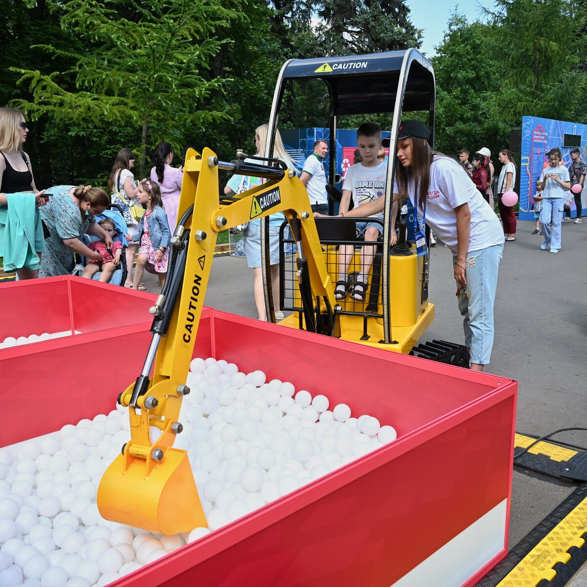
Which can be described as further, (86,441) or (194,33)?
(194,33)

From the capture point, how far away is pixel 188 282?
2494 millimetres

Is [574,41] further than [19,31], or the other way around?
[574,41]

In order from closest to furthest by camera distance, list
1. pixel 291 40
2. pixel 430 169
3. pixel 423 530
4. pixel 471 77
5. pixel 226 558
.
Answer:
pixel 226 558, pixel 423 530, pixel 430 169, pixel 291 40, pixel 471 77

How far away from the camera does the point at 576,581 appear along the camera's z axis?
2.57 meters

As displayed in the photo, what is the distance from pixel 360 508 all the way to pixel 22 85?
1665 centimetres

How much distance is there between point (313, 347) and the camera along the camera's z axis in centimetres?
358

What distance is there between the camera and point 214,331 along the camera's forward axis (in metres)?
4.32

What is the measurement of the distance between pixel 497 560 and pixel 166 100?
36.0 feet

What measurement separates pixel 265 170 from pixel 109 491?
1.84 metres

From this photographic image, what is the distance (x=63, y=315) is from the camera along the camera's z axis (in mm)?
5422

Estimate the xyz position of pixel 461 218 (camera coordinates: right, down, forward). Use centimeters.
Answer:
(117, -52, 414)

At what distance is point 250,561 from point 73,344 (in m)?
2.22

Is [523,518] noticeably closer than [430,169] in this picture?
Yes

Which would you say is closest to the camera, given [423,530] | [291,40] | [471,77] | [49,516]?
[423,530]

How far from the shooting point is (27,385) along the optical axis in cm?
336

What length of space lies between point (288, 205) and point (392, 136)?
98cm

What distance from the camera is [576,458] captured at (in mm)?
3637

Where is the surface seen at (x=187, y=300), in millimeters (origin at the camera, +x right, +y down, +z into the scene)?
(-444, 28, 2488)

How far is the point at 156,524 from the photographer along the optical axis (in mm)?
2219

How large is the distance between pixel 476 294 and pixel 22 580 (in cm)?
329

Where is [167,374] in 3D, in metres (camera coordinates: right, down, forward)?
(-0.51, 0.33, 2.41)

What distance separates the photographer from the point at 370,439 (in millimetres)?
3303
